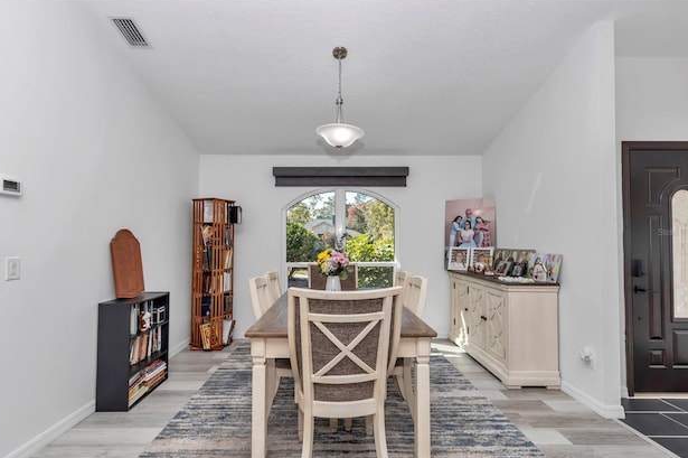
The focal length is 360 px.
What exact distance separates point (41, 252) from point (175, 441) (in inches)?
55.7

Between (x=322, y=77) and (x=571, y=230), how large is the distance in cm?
252

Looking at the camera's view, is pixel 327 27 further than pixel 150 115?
No

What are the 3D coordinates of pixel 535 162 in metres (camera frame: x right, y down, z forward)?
(1.90, -0.66, 3.65)

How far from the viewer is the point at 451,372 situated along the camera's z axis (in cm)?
353

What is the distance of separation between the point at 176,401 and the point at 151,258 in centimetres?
145

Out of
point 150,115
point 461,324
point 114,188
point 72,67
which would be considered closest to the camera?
point 72,67

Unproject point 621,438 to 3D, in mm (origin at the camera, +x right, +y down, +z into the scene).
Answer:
(1749, 1320, 2302)

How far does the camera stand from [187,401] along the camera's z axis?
111 inches

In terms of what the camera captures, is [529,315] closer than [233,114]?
Yes

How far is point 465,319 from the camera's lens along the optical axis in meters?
4.34

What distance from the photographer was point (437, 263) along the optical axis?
16.8 ft

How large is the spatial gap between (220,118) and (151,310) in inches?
87.5

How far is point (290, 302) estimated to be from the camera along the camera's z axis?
173 cm

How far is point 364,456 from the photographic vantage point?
209cm

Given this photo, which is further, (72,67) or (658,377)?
(658,377)

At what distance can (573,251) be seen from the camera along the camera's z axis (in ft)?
9.83

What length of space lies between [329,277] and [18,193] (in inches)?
77.2

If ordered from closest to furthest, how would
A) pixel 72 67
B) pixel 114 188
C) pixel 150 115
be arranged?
pixel 72 67 < pixel 114 188 < pixel 150 115

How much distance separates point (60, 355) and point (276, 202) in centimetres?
318

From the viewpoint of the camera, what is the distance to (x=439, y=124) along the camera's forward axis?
4.36m

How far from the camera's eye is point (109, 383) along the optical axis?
8.74ft

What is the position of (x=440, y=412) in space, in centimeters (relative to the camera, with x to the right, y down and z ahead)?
(70, 133, 264)
